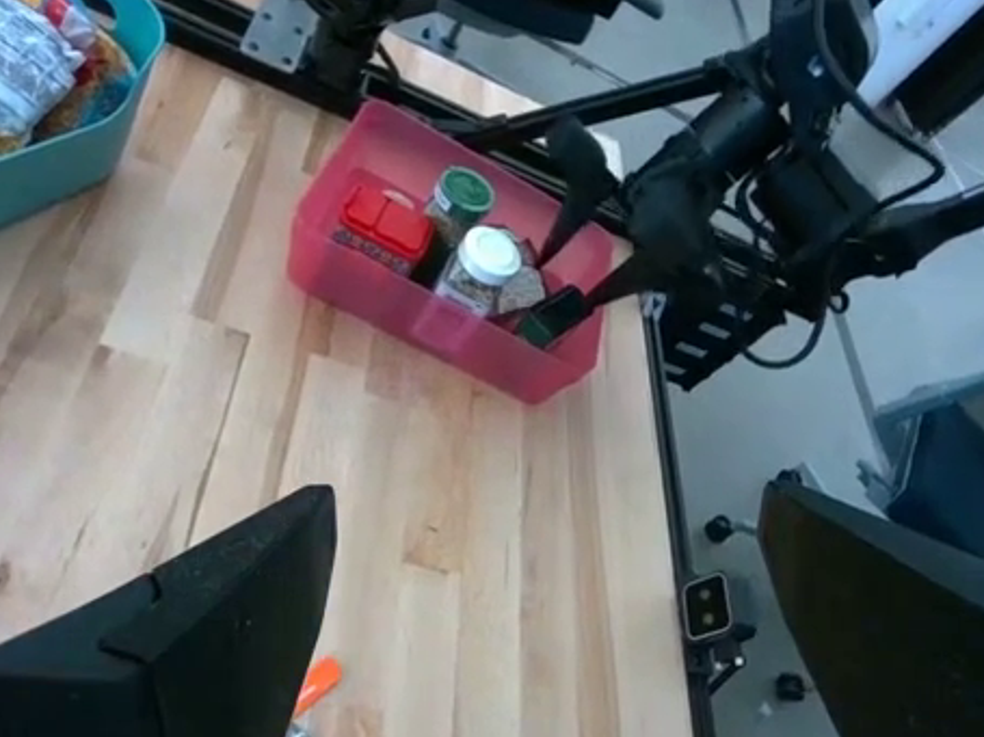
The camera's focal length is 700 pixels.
Operator: Give the lateral move that would center the gripper on the green-lidded jar at pixel (463, 191).
1. 2.9 cm right 2. 2.9 cm left
Robot: 2
Operator: How long is a straight line from the fingertips to the white-capped jar at pixel (487, 262)?
1. 190.6 cm 2. 417.0 cm 3. 39.8 cm 4. 87.1 cm
Robot: 3
Operator: Tell me the along-axis distance from the gripper's tips to the green-lidded jar at pixel (463, 191).
1. 44.2 cm 2. 20.7 cm
Robot: 1
